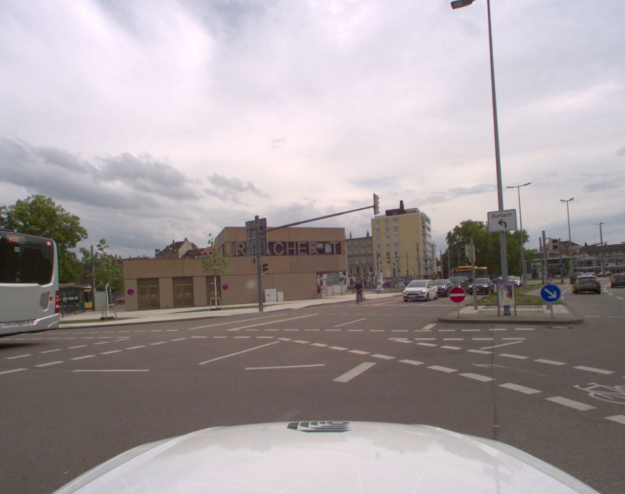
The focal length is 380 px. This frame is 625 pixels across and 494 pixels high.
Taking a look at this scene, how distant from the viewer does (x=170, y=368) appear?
6.93 metres

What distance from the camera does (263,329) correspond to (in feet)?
41.8

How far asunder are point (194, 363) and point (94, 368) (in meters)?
1.87

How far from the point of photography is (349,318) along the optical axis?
15906 millimetres

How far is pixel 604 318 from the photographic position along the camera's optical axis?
12700 mm

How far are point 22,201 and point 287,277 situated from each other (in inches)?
2254

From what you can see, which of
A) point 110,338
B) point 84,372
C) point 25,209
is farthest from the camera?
point 25,209

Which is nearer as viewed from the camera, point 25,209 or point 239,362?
point 239,362

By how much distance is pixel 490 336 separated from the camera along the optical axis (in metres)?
9.71

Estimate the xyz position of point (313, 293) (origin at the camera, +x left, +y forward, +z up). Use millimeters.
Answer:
(-119, 39475, -4883)

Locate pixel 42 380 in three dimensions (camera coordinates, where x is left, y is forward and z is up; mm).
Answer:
(4529, 6167, -2202)

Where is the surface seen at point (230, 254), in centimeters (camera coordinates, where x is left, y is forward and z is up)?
(797, 3688, -71)

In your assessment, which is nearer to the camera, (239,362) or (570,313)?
(239,362)

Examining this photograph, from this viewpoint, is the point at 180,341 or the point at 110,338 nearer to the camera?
the point at 180,341

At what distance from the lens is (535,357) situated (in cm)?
685

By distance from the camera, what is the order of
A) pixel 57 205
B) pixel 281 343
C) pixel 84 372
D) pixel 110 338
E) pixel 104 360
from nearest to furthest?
pixel 84 372 → pixel 104 360 → pixel 281 343 → pixel 110 338 → pixel 57 205

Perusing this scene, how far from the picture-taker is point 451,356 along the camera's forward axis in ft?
23.6

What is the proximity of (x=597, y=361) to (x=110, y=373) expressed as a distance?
8.58 m

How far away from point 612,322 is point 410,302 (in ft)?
50.9

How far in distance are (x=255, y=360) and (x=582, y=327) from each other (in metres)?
9.46

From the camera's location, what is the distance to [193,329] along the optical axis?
1336 cm

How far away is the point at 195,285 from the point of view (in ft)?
116

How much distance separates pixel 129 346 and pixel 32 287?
3.39 metres
